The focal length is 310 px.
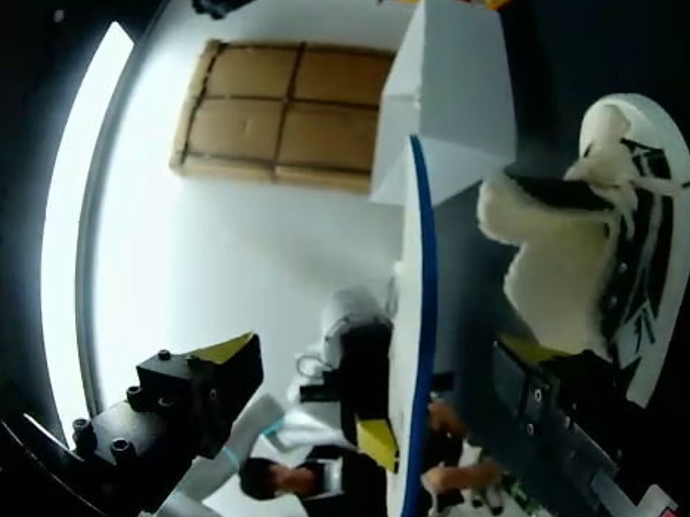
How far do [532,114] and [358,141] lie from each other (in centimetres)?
118.9

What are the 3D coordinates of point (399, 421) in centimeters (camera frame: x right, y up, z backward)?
(2.8, -9.3, -15.9)

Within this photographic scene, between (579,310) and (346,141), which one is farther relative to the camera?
(346,141)

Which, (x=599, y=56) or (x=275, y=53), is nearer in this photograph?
(x=599, y=56)

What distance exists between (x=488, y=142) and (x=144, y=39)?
7.536 feet

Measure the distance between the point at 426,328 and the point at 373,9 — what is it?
2052mm

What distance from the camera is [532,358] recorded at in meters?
0.081

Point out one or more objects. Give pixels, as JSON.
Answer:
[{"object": "shoe", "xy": [599, 251]}, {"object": "insole", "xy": [414, 296]}]

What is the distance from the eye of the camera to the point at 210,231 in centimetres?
151.7

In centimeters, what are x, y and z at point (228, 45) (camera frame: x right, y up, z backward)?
(-70.8, 118.6, -140.1)

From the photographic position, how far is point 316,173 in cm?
142.9

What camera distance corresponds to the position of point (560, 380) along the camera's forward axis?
64mm

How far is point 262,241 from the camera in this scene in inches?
60.27

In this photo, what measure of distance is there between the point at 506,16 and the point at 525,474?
64.8cm

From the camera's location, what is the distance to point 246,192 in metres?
1.521

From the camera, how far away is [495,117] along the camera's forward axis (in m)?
0.349

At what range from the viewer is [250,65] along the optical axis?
1.408 m

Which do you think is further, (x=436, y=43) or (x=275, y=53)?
(x=275, y=53)
